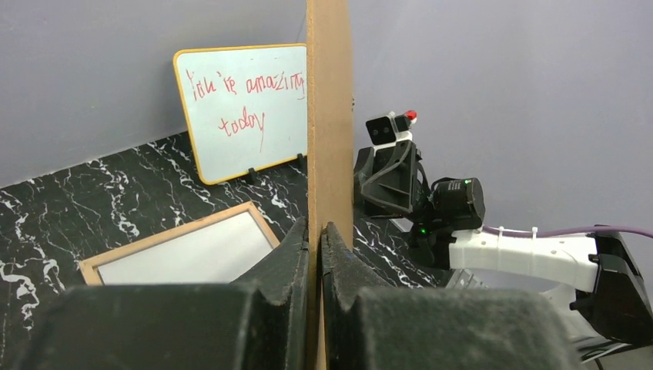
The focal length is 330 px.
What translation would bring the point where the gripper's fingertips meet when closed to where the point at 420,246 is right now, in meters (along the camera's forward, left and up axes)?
(0.359, -0.156, -0.071)

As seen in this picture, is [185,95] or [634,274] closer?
[634,274]

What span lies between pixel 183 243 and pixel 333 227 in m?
0.581

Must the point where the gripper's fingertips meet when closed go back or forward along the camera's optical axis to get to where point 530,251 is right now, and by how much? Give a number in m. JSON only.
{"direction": "forward", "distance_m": 0.296}

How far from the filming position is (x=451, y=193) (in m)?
0.461

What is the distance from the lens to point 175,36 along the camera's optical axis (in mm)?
631

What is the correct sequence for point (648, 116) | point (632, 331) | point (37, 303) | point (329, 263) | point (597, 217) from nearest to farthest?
1. point (329, 263)
2. point (632, 331)
3. point (37, 303)
4. point (648, 116)
5. point (597, 217)

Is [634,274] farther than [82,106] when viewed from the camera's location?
No

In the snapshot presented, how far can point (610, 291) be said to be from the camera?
0.403 metres

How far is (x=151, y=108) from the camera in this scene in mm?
706

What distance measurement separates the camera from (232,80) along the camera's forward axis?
0.723m

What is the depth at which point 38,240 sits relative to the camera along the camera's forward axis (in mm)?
549

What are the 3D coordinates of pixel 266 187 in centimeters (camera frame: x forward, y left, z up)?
(81.5, 13.3, 0.2)

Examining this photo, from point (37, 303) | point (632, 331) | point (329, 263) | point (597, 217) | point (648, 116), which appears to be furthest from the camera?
point (597, 217)

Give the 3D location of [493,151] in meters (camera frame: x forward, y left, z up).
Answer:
(0.727, -0.379, 0.081)

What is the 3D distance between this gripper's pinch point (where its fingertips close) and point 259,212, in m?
0.628

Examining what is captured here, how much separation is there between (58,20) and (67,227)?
0.335m

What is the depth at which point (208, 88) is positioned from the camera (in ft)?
2.270

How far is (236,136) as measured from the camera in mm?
755

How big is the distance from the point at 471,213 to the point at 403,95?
43.3cm

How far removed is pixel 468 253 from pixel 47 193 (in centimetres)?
73.1

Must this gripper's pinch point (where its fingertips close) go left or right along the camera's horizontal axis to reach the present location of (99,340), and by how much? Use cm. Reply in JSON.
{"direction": "left", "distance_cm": 1.8}

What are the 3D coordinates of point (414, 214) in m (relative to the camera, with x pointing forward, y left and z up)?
(0.489, -0.138, -0.038)

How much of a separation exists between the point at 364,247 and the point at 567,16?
59.9 cm

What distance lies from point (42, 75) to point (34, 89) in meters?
0.027

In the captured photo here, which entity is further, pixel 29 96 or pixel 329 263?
pixel 29 96

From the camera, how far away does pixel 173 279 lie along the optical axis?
23.34 inches
